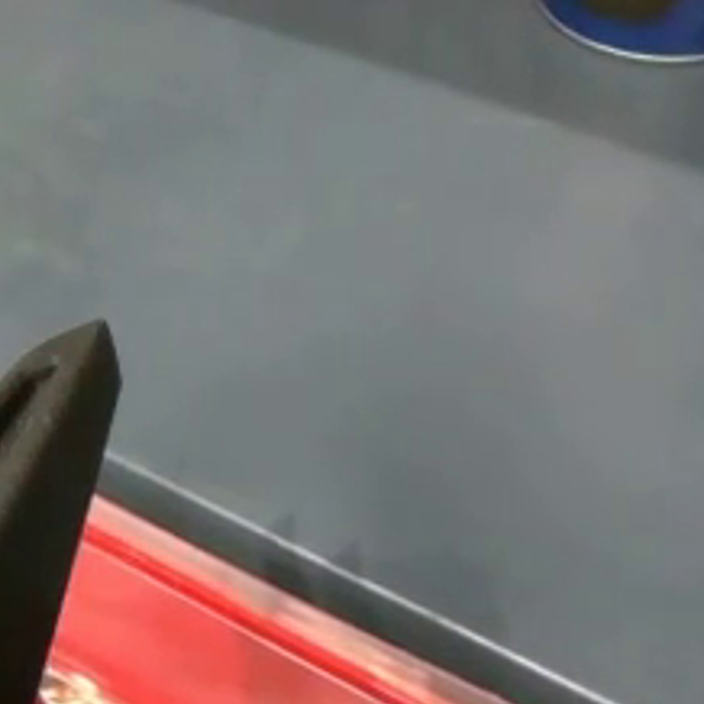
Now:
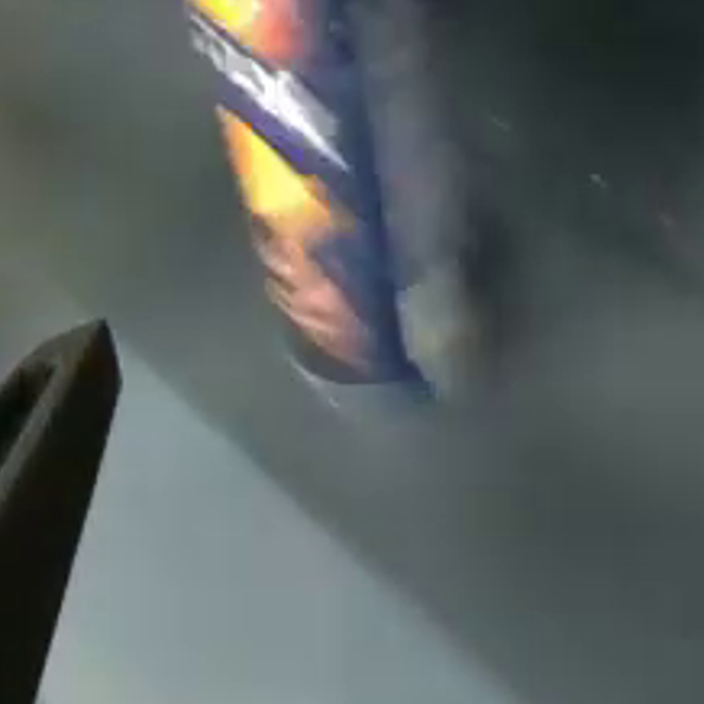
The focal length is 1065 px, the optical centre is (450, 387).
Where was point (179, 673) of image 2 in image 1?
[491, 341]
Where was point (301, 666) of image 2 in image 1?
[638, 301]
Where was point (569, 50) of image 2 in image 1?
out of view
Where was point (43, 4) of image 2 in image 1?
out of view
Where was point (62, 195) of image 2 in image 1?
out of view
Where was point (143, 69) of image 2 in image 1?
out of view
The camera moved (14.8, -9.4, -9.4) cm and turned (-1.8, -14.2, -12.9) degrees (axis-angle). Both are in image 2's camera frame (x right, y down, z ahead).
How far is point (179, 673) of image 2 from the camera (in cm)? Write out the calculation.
Match in image 1: (491, 341)
Lens distortion: small
Corrected for the turn = (491, 341) rotated by (1.8, 14.2, 12.9) degrees = (775, 346)
Disparity in x = 775 − 179 = 596 px
Pixels from centre = 775 − 450 = 325 px
Depth = (focal length × move right − pixels from centre × move ahead) ÷ disparity = (1065 × 14.8 − 325 × (-9.4)) ÷ 596 = (15762 − (-3055)) ÷ 596 = 18817 ÷ 596 = 31.6 cm
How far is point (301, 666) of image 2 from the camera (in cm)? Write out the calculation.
Match in image 1: (638, 301)
Lens distortion: small
Corrected for the turn = (638, 301) rotated by (1.8, 14.2, 12.9) degrees = (948, 338)
Disparity in x = 948 − 301 = 647 px
Pixels from centre = 948 − 450 = 498 px
Depth = (focal length × move right − pixels from centre × move ahead) ÷ disparity = (1065 × 14.8 − 498 × (-9.4)) ÷ 647 = (15762 − (-4681.2)) ÷ 647 = 20443.2 ÷ 647 = 31.6 cm
